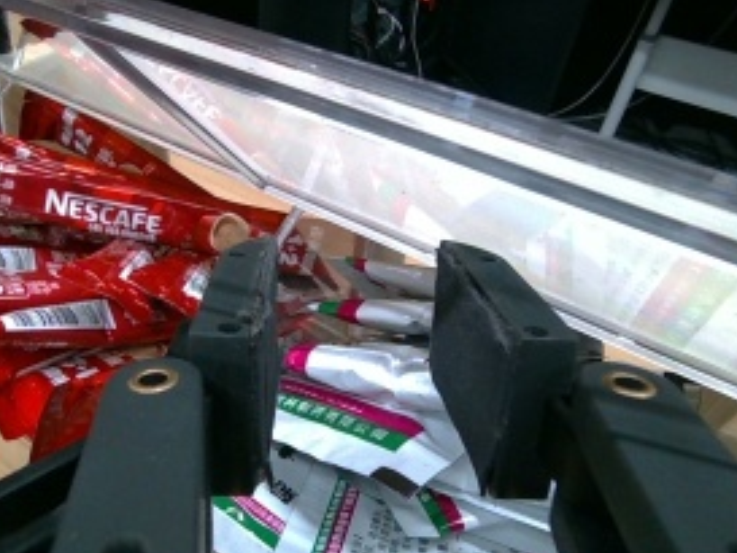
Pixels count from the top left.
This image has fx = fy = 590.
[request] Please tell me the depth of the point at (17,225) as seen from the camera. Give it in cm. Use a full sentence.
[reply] Relative to the camera, the point at (17,225) sits at a depth of 20.7cm.
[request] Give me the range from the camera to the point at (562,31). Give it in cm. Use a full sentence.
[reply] By my estimate, the point at (562,31) is 144.9cm from the camera.
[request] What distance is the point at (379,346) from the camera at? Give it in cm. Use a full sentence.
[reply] The point at (379,346) appears at a camera distance of 16.0cm.
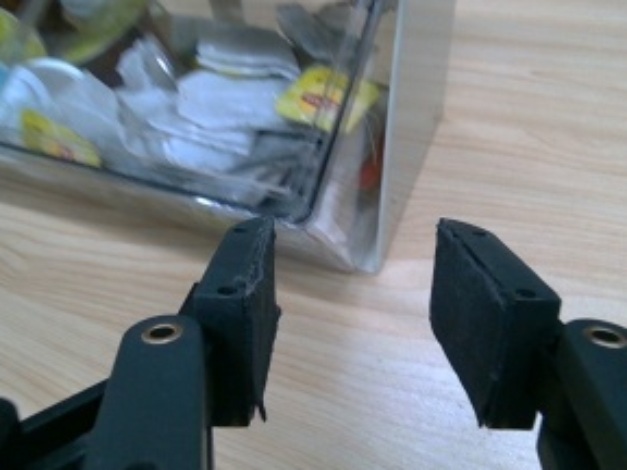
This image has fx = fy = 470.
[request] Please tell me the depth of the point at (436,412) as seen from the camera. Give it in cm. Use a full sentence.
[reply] Relative to the camera, the point at (436,412) sits at a depth of 16.7cm.
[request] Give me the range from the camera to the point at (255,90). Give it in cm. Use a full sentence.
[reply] By my estimate, the point at (255,90) is 17.6cm from the camera.
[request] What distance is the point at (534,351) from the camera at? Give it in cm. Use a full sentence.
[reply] The point at (534,351) appears at a camera distance of 7.4cm.
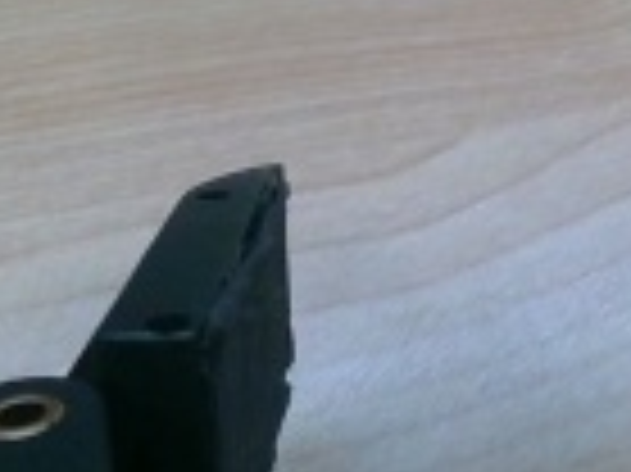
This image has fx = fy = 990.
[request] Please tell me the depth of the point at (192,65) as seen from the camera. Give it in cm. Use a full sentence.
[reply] Relative to the camera, the point at (192,65) sits at a depth of 15.4cm.
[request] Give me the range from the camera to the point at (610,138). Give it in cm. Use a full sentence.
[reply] By my estimate, the point at (610,138) is 14.5cm from the camera.
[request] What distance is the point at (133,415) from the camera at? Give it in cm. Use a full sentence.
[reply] The point at (133,415) appears at a camera distance of 7.1cm.
